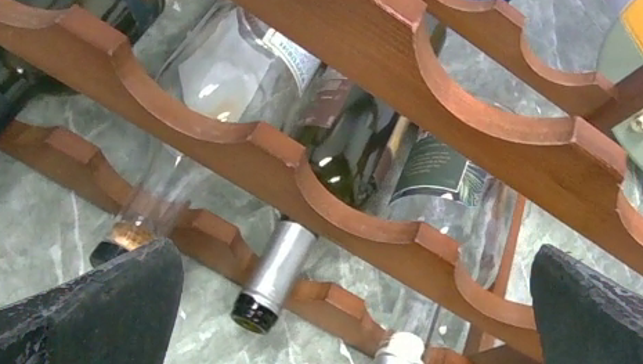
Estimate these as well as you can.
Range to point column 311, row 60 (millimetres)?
429 millimetres

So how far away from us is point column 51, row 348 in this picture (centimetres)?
9.5 centimetres

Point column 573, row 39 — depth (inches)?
28.2 inches

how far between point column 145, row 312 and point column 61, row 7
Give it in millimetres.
285 millimetres

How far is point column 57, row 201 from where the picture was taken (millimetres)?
389 millimetres

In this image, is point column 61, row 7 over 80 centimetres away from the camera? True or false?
false

